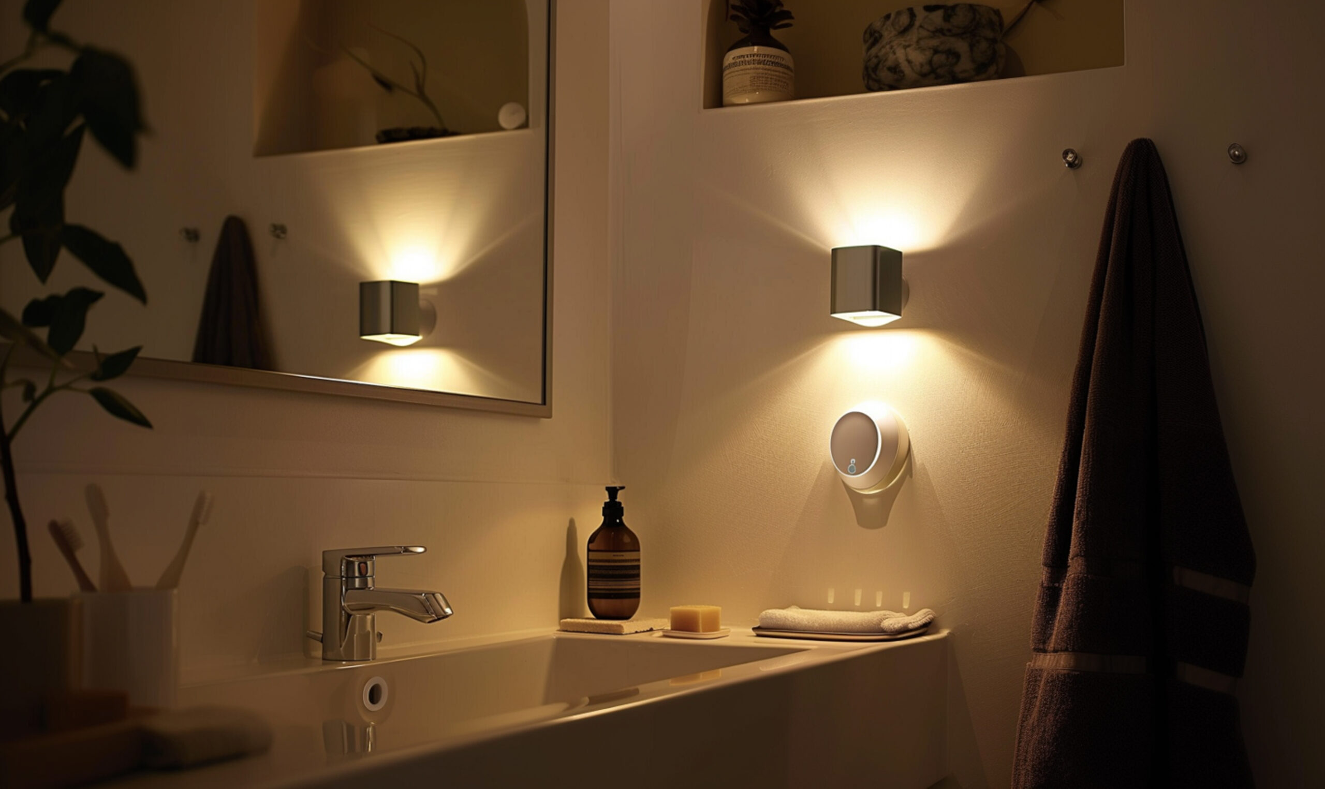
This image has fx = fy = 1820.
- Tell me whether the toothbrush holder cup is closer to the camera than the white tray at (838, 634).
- Yes
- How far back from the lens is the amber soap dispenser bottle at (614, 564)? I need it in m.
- 2.5 m
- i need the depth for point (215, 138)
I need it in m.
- 2.1 m
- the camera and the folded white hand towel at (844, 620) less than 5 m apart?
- Yes
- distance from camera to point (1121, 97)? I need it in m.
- 2.5 m
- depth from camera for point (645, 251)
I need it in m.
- 2.8 m
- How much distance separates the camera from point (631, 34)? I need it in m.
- 2.8 m
